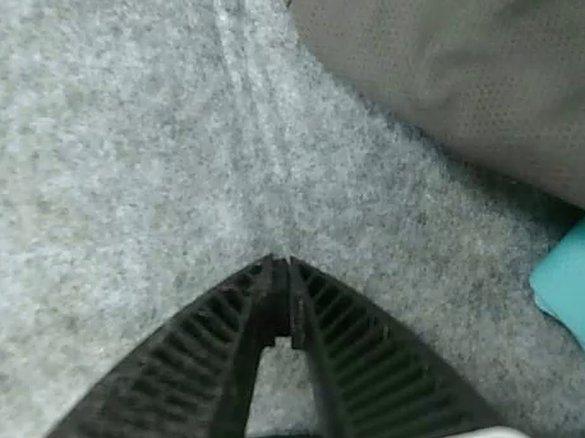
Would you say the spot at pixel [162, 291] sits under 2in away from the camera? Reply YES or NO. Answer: NO.
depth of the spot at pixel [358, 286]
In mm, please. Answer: Roughly 138mm.
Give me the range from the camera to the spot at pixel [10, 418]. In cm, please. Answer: Roughly 13.5cm.
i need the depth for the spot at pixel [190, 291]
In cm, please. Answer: Roughly 13.6cm.
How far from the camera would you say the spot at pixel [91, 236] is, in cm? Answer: Roughly 13.5cm.
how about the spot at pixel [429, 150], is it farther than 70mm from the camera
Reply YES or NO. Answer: YES.
